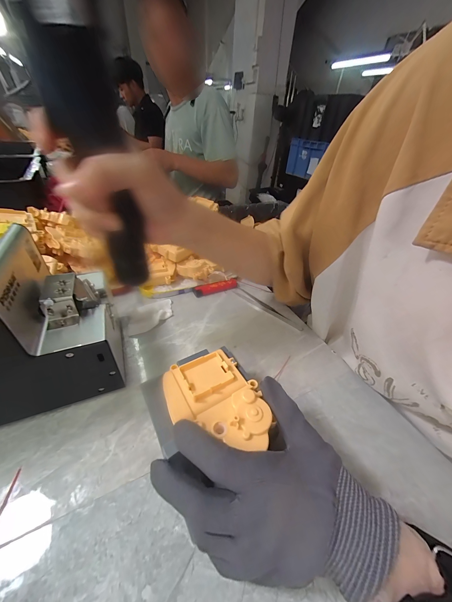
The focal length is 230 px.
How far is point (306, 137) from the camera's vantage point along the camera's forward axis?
58.10 inches

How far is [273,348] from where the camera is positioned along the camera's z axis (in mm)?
310

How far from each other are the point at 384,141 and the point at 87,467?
1.185 ft

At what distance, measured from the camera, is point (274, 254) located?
0.30 metres

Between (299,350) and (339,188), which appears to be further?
(299,350)

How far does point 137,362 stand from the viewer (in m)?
0.28

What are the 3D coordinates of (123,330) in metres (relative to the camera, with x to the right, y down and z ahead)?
(-0.144, 0.041, 0.321)

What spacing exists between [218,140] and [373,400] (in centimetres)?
106.5

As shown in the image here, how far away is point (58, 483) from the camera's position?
0.616ft

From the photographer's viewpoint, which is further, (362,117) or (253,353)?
(253,353)

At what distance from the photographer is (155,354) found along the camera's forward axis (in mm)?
292

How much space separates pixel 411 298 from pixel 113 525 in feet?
0.96

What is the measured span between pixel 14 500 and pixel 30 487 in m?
0.01

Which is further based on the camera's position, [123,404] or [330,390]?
[330,390]

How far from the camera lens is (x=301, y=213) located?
0.810ft

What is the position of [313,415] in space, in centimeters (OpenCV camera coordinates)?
(9.2, 12.2, 24.2)

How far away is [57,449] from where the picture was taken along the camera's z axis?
0.21m

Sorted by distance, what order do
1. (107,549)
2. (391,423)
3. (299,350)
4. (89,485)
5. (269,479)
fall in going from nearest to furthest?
1. (269,479)
2. (107,549)
3. (89,485)
4. (391,423)
5. (299,350)

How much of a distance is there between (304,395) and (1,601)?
0.883 feet

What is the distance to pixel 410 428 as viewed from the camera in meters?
0.23

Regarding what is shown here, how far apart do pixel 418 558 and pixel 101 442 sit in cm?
24.1

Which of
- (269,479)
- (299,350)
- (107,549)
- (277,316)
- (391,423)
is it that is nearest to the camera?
(269,479)

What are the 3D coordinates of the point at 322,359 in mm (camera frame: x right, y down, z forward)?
(128, 77, 302)
